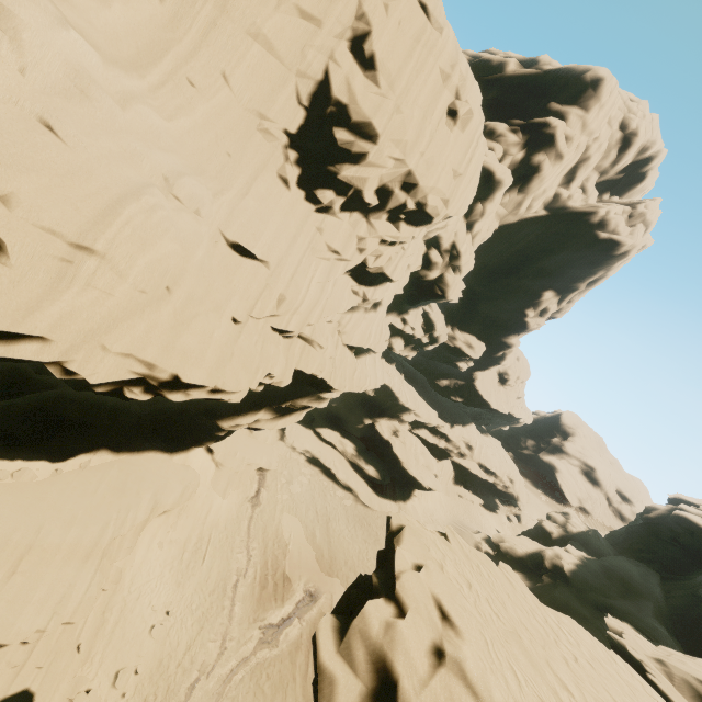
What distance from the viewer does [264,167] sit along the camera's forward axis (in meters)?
13.5

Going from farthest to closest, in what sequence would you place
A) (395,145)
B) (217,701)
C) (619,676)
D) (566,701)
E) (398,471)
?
1. (398,471)
2. (217,701)
3. (395,145)
4. (619,676)
5. (566,701)

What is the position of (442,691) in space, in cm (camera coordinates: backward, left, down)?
(-585, -153, 567)

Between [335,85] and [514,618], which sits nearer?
[514,618]

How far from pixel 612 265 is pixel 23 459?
5398 cm

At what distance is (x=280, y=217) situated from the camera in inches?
535

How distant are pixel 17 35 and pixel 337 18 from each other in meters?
11.7

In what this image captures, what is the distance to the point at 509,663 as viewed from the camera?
6746 mm

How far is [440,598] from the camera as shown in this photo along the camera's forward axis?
7535 mm

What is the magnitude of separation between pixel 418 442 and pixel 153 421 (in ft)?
93.5

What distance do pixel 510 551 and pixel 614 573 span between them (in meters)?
8.45

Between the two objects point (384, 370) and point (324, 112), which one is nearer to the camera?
point (324, 112)

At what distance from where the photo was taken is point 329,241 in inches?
618

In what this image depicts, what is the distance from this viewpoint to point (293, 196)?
1432 centimetres

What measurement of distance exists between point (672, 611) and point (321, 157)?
42061mm

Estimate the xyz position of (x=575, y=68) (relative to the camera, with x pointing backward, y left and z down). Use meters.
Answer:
(-29.70, -18.98, -23.90)

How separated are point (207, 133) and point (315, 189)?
15.7 ft

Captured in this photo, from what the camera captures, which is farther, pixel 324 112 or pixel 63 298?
pixel 324 112

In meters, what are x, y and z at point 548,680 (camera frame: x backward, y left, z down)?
(-7.15, -4.03, 6.72)

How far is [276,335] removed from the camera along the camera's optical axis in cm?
1417

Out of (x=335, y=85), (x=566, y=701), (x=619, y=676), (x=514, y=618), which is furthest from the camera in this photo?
(x=335, y=85)

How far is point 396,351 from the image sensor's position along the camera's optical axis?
37.8 m

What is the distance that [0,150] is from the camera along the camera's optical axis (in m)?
5.31
